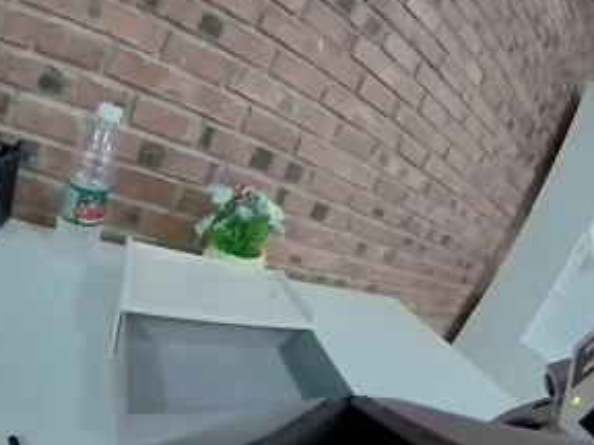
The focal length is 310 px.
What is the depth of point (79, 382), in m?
0.23
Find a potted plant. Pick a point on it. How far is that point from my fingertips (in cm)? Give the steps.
Where the fingertips would meet: pixel (361, 380), depth ≈ 11.0 cm
Potted plant: pixel (244, 217), depth ≈ 49.7 cm
Forward = object depth - fingertip depth = 49.7 - 11.0 = 38.7 cm
Right of the fingertips ≈ -16.5 cm
Down from the fingertips ≈ -8.7 cm
Total distance = √(forward² + right² + down²) = √(38.7² + (-16.5)² + (-8.7)²) = 43.0 cm
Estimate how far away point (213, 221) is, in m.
0.46
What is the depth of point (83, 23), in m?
0.33
